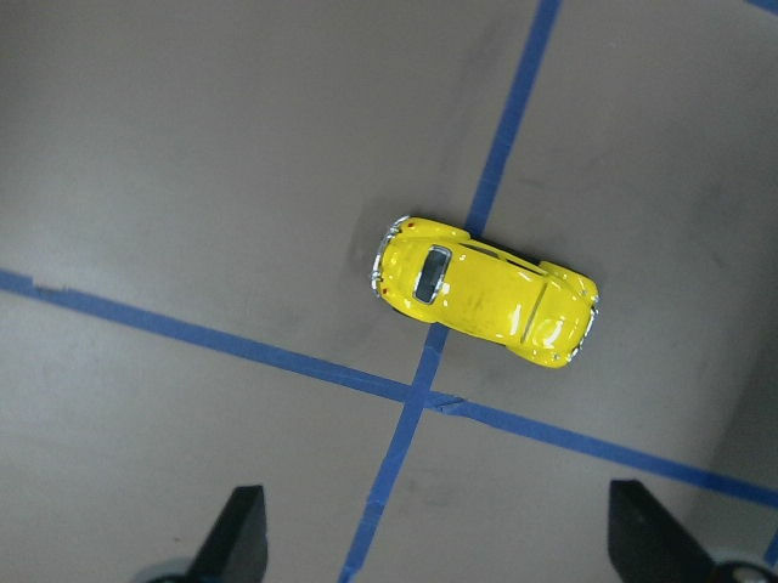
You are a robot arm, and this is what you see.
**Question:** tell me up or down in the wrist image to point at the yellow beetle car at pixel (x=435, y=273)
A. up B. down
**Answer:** A. up

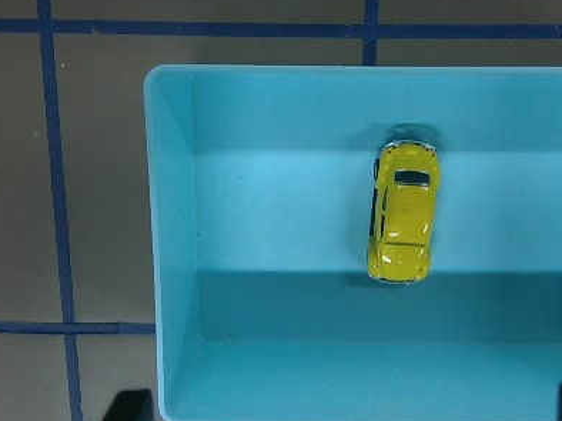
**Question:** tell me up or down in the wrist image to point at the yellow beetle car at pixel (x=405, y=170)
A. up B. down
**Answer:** A. up

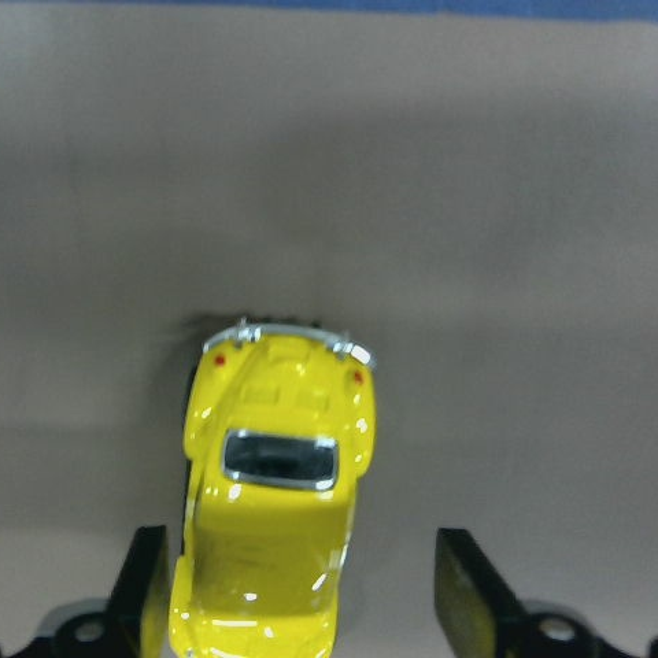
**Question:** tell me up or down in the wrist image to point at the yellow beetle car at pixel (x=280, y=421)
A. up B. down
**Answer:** A. up

